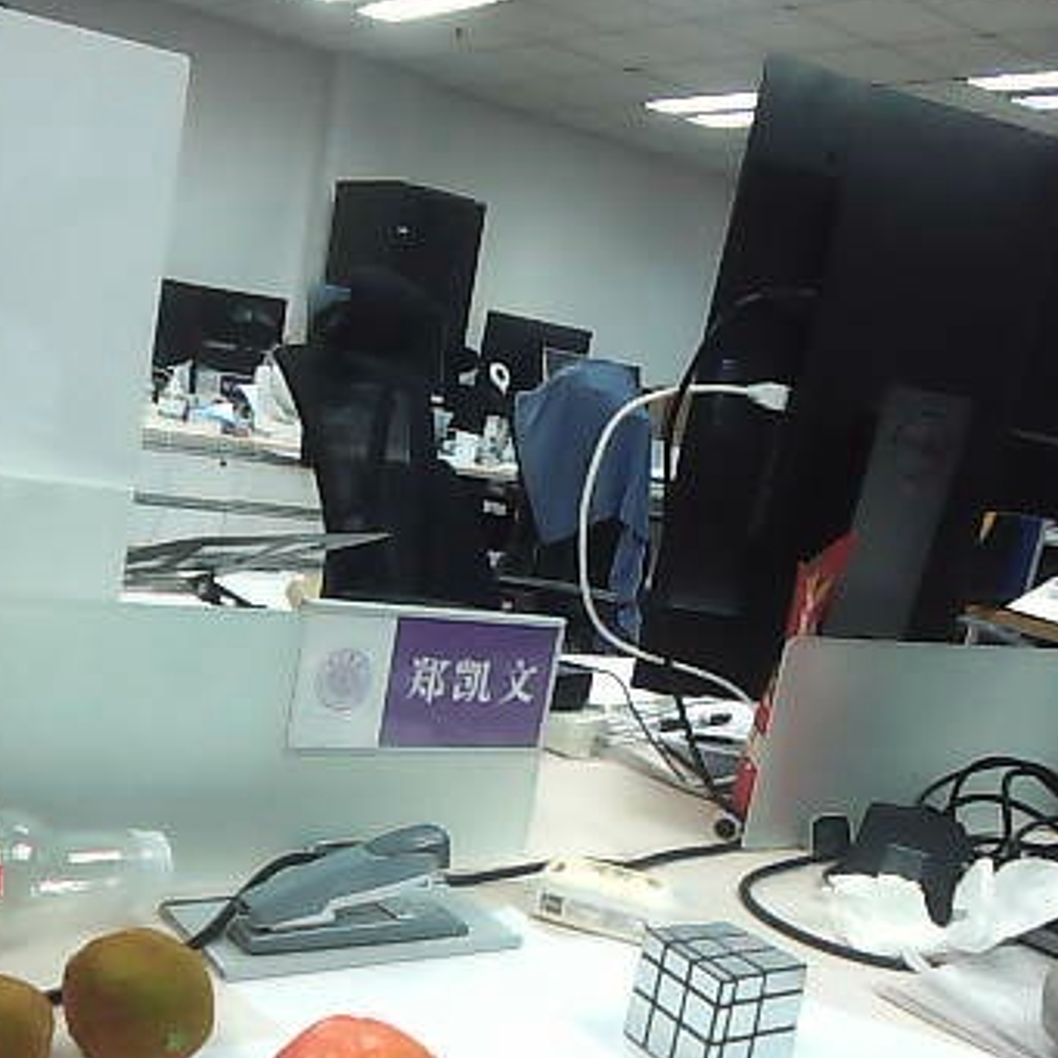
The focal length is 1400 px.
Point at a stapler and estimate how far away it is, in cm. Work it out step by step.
Location: (364, 892)
Edge pixels: (234, 909), (440, 880)
Size in the image = √((440 - 234)² + (909 - 880)²) = 208 px
Actual size ≈ 11.6 cm
Distance = focal length · actual size / size in the image = 1400 · 11.6 / 208 = 78.1 cm
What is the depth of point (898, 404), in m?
1.135
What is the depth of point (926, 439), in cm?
115.0
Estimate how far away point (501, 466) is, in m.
4.483
